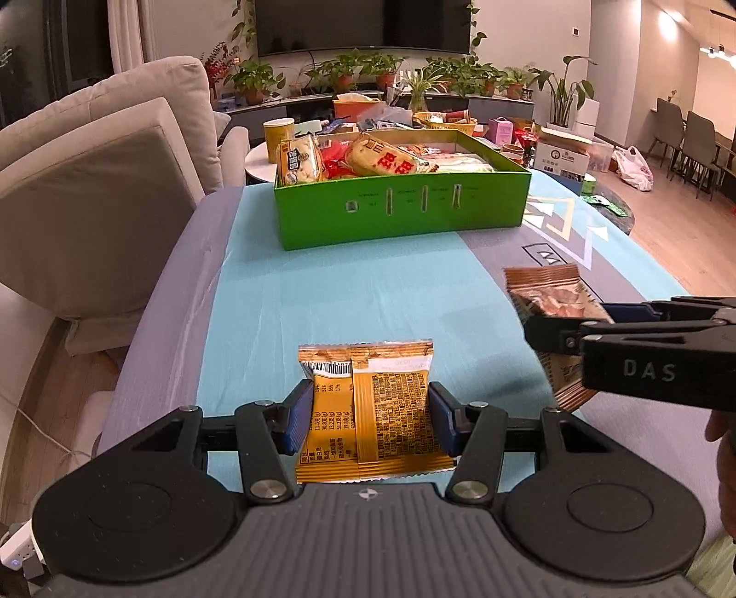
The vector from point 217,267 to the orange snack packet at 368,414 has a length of 25.6 centimetres.
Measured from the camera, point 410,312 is 27.0 centimetres away.
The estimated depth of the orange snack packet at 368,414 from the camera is 14.1 centimetres.
